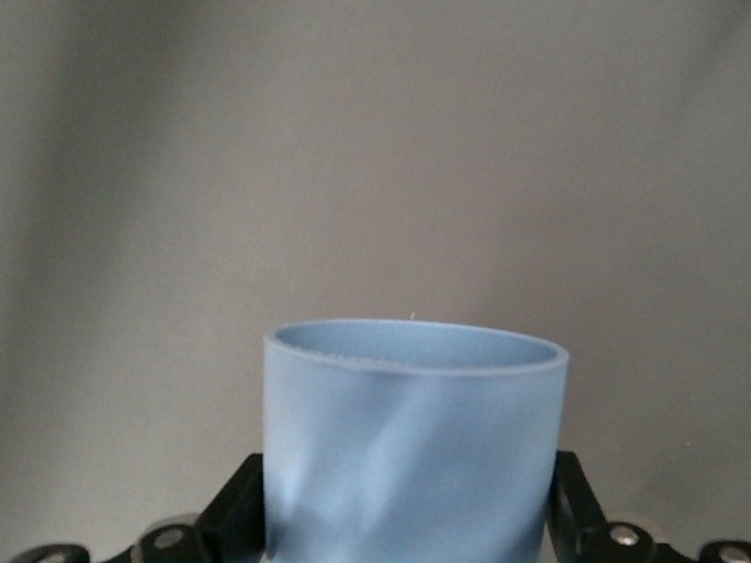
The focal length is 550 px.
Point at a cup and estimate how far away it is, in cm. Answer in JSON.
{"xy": [412, 432], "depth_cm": 10.6}
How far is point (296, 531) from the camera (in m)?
0.12
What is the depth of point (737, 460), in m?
0.63
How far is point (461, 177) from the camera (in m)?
0.51
